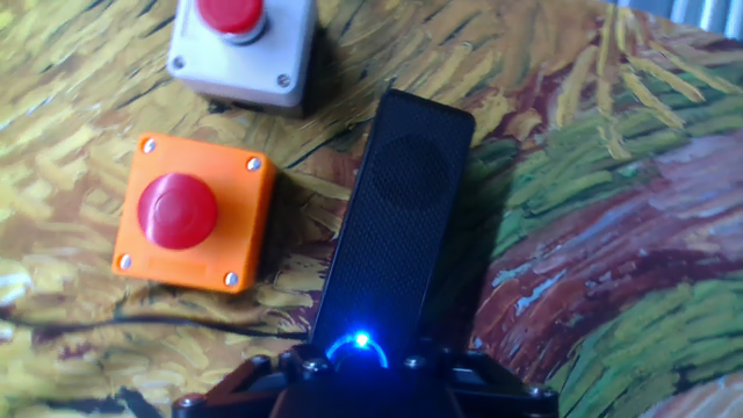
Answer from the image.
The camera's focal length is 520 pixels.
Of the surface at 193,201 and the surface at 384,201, the surface at 384,201 is lower.
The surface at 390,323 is 5.3 centimetres above the work surface.
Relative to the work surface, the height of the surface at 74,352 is 0.0 centimetres.
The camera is 34.8 centimetres above the work surface.
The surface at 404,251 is 5.4 centimetres above the work surface.
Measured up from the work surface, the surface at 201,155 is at 6.3 centimetres.
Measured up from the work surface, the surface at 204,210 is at 8.2 centimetres.
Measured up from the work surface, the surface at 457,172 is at 5.2 centimetres.
